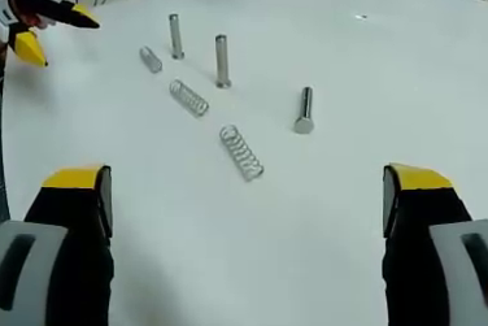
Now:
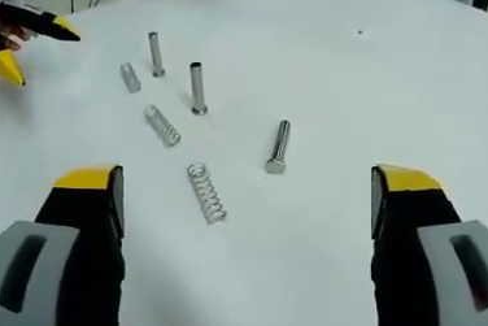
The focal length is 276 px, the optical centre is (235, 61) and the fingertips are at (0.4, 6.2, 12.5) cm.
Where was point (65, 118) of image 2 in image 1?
[87, 98]
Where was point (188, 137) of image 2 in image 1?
[216, 106]
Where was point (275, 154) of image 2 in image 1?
[303, 113]
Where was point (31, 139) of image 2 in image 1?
[51, 120]
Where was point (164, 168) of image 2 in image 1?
[193, 136]
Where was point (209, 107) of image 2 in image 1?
[232, 81]
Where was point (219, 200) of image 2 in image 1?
[256, 157]
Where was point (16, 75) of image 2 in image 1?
[38, 56]
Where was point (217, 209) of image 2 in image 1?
[254, 166]
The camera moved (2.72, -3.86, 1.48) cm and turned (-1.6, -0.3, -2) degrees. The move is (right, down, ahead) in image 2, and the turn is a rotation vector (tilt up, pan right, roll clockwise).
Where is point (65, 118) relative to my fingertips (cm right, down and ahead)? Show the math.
In image 1: (87, 98)
Lens distortion: too large to triangulate
Estimated depth ≈ 28.3 cm
Right of the camera ≈ -20.6 cm
Down from the camera ≈ 7.0 cm
From the fingertips = (right, down, depth) - fingertips = (-20.6, 7.0, 28.3) - (0.4, 6.2, 12.5) = (-21.0, 0.8, 15.8) cm
Between the fingers? no
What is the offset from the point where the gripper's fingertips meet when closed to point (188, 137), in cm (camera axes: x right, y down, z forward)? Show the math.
In image 1: (216, 106)
Lens distortion: small
Corrected for the turn = (216, 106) rotated by (1.6, 0.3, 2) degrees = (216, 97)
Disparity in y = 97 - 137 = -40 px
Pixels from centre = 97 - 61 = 36 px
Depth = (focal length * move down - pixels from centre * move ahead) / disparity = (276 * (-3.86) - 36 * 1.48) / (-40) = (-1065.36 - 53.28) / (-40) = -1118.64 / (-40) = 28.0 cm
Right of the camera ≈ -4.9 cm
Down from the camera ≈ 8.0 cm
From the fingertips = (right, down, depth) - fingertips = (-4.9, 8.0, 28.0) - (0.4, 6.2, 12.5) = (-5.3, 1.8, 15.5) cm
Between the fingers? no
